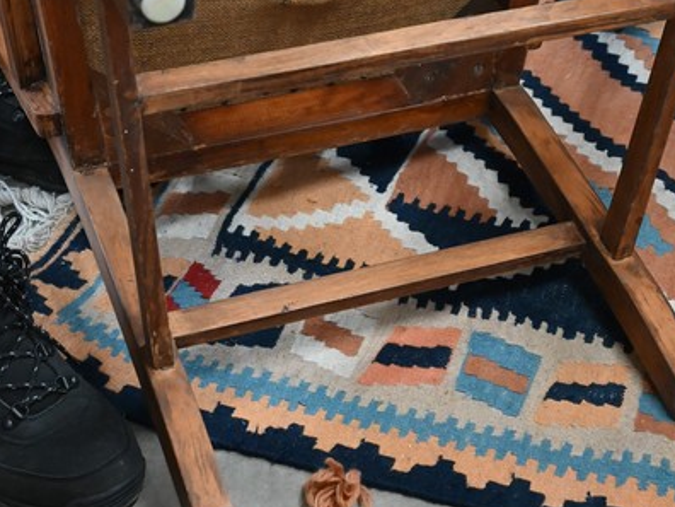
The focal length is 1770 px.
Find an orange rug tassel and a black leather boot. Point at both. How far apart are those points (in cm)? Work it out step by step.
Orange rug tassel: pixel (334, 494), depth ≈ 138.3 cm
Black leather boot: pixel (21, 405), depth ≈ 140.4 cm
Difference across the image ≈ 25.7 cm
Depth difference = 140.4 − 138.3 = 2.1 cm
Distance = √(difference across the image² + depth difference²) = √(25.7² + 2.1²) = 25.8 cm
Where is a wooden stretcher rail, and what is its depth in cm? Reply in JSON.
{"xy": [404, 48], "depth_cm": 126.4}
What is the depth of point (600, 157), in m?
1.673
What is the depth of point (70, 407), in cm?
141.0
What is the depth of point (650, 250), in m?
1.581
